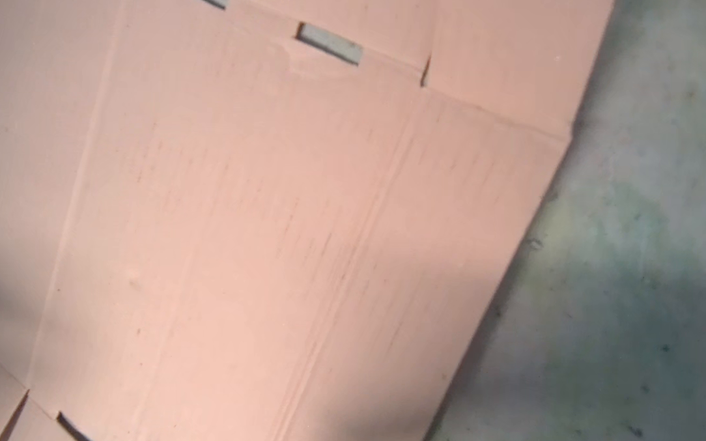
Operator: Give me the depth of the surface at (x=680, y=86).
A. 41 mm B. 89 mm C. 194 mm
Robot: B
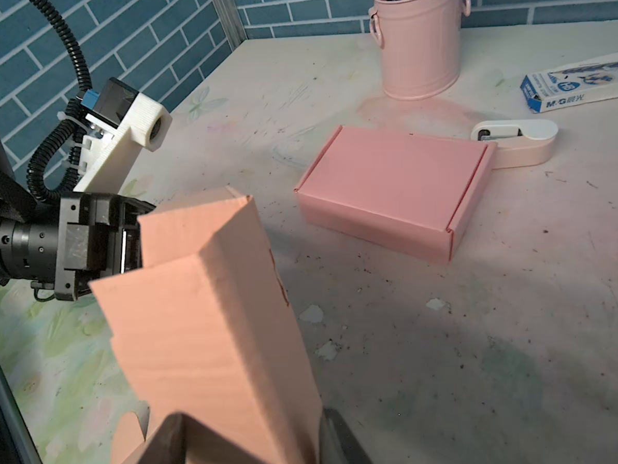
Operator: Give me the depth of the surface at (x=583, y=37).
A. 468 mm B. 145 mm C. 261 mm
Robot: A
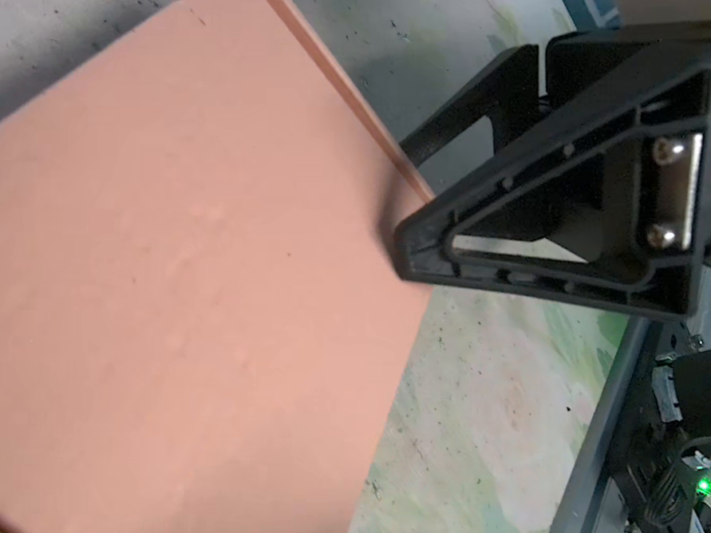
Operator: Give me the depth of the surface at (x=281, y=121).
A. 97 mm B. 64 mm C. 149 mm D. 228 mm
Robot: C
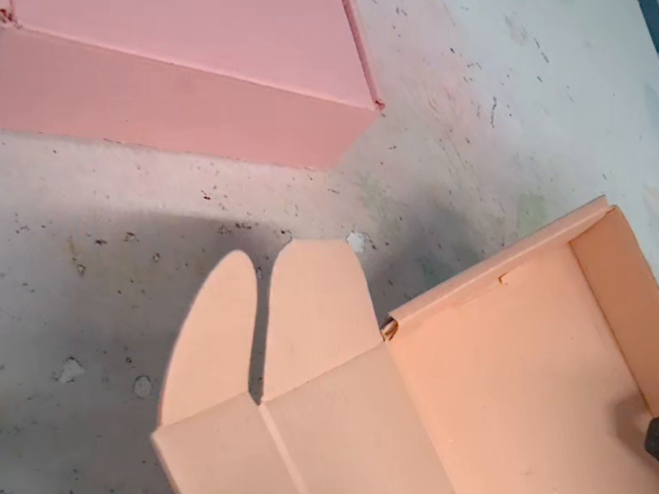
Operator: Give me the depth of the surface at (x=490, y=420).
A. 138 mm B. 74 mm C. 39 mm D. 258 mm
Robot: D
